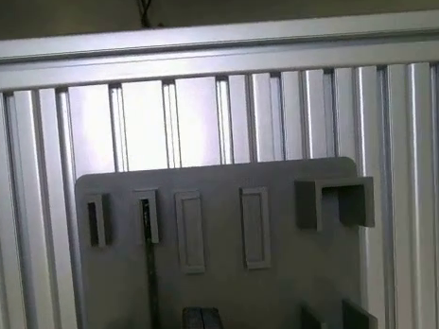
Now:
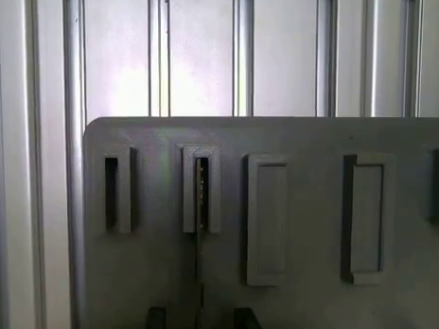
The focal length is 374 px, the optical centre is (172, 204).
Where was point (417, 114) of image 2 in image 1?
[287, 157]
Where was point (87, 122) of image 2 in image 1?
[76, 178]
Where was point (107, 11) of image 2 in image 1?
[84, 107]
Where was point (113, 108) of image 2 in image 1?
[91, 167]
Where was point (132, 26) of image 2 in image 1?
[100, 115]
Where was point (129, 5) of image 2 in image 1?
[97, 102]
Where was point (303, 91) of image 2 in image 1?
[211, 148]
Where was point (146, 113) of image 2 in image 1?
[112, 169]
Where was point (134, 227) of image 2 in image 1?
[110, 241]
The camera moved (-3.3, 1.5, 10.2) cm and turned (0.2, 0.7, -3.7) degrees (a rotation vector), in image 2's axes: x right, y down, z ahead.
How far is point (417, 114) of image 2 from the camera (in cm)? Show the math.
Match in image 1: (287, 157)
Lens distortion: small
Without the rotation = (287, 157) rotated by (-0.2, -0.7, 3.7) degrees = (285, 166)
Disparity in x = 285 - 417 = -132 px
Pixels from centre = 285 - 172 = 113 px
Depth = (focal length * move right - pixels from centre * move ahead) / disparity = (374 * (-3.3) - 113 * 10.2) / (-132) = (-1234.2 - 1152.6) / (-132) = -2386.8 / (-132) = 18.1 cm
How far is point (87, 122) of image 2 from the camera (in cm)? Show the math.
Match in image 1: (76, 178)
Lens distortion: small
Without the rotation = (76, 178) rotated by (-0.2, -0.7, 3.7) degrees = (73, 173)
Disparity in y = 173 - 122 = 51 px
Pixels from centre = 173 - 204 = -31 px
Depth = (focal length * move down - pixels from centre * move ahead) / disparity = (374 * 1.5 - (-31) * 10.2) / 51 = (561 - (-316.2)) / 51 = 877.2 / 51 = 17.2 cm
